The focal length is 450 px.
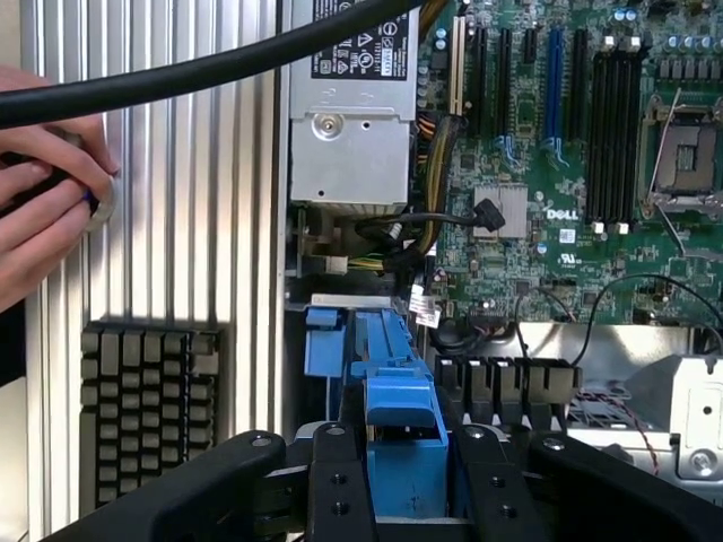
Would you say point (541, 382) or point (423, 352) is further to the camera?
point (423, 352)

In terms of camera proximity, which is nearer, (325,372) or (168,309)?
(325,372)

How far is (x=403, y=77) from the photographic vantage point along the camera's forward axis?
231 mm

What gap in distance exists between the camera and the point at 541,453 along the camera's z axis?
10.1 centimetres

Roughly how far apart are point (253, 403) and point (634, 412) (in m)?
0.319

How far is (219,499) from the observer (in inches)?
3.47

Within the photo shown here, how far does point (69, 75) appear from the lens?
1.331 ft

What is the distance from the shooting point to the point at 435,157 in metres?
0.299

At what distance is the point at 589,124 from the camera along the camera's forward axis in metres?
0.373

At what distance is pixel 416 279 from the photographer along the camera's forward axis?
0.336 m

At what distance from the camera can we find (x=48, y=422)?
1.393ft

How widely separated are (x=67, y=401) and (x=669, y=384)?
1.685 feet

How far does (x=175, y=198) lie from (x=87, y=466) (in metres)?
0.255

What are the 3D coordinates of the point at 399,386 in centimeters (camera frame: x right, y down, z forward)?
(1.1, 3.1, 12.4)

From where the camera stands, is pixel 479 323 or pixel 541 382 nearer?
pixel 541 382

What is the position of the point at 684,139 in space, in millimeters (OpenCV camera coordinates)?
(271, -115, 370)

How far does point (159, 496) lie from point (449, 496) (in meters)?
0.068
